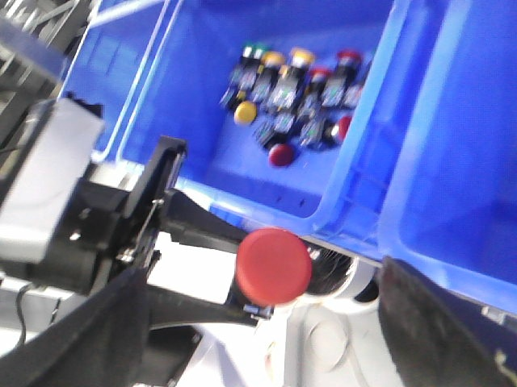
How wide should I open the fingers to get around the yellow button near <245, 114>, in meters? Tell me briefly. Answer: Maybe 0.037 m.
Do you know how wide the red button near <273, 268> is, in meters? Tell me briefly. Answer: Approximately 0.036 m.
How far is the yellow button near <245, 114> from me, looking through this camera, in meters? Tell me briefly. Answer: It's roughly 0.658 m from the lens.
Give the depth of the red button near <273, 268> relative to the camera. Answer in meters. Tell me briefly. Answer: About 0.188 m from the camera.
